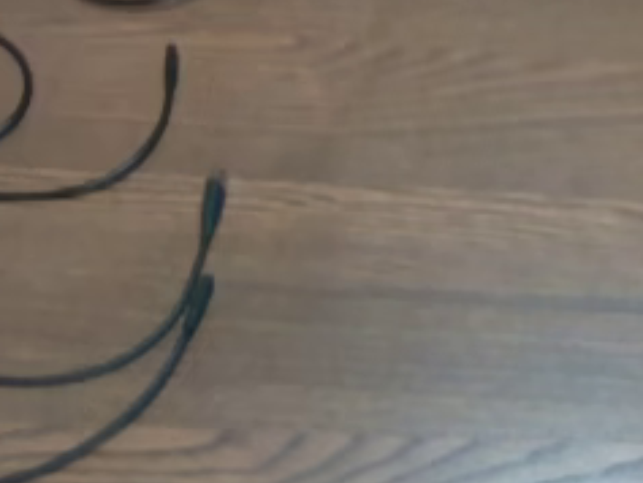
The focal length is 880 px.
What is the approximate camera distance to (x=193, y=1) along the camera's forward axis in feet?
2.131

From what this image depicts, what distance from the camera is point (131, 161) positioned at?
0.575 metres

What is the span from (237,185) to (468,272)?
0.151 m

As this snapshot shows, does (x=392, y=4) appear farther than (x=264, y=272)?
Yes

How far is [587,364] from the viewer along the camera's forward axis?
0.485 metres

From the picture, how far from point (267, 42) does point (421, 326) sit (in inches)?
9.29

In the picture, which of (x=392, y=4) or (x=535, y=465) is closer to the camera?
(x=535, y=465)

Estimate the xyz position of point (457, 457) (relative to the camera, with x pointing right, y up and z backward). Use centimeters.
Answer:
(7.2, -11.5, -46.3)

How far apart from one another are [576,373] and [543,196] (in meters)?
0.123

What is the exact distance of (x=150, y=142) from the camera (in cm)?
58.2

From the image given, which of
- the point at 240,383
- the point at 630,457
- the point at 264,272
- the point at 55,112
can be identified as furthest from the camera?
the point at 55,112

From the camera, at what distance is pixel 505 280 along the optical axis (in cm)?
51.7

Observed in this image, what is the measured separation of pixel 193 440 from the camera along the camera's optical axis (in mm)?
479

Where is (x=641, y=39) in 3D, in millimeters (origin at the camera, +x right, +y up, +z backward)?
(230, 148, -616)

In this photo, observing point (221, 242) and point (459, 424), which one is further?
point (221, 242)

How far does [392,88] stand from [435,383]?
0.215 meters

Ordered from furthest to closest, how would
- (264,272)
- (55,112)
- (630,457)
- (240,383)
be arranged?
(55,112)
(264,272)
(240,383)
(630,457)

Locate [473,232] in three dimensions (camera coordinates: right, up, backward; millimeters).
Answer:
(93, 6, -538)

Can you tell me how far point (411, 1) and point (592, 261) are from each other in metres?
0.240

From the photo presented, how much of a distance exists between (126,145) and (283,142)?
94 mm

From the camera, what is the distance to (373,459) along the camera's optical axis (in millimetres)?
466

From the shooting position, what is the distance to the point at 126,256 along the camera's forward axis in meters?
0.542

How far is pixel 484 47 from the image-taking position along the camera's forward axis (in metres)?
0.617
